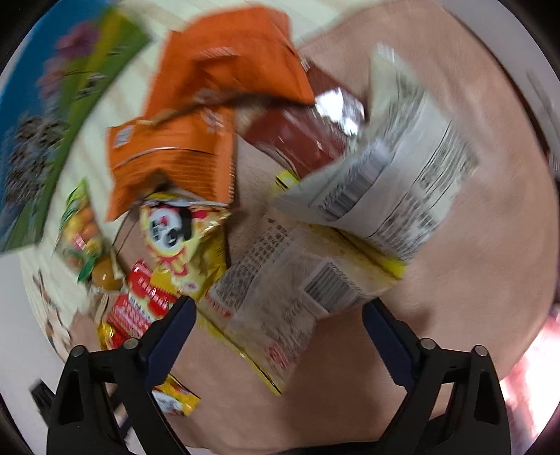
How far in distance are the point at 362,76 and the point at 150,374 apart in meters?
0.182

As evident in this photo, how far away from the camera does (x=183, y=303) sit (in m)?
0.094

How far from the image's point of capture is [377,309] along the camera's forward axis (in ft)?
0.297

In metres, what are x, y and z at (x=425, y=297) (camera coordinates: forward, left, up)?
(0.112, -0.095, -0.039)

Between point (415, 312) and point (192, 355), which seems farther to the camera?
point (192, 355)

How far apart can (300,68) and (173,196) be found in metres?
0.119

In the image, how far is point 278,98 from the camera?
11.1cm

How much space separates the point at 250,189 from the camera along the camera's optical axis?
13.2cm

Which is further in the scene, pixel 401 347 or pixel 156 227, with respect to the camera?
pixel 156 227

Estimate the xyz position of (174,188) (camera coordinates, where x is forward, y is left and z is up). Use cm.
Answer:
(13.9, 7.5, 3.5)

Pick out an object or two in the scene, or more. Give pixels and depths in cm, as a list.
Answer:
- yellow-edged packet (280, 300): 12.0 cm

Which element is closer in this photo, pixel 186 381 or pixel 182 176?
pixel 182 176

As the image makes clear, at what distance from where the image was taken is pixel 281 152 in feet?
0.392

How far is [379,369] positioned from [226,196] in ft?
0.548

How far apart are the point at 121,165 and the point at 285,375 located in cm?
18.5

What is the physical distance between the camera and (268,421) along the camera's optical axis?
0.163 meters

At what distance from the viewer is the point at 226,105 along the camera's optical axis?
119 millimetres

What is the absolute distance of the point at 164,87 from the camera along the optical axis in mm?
93
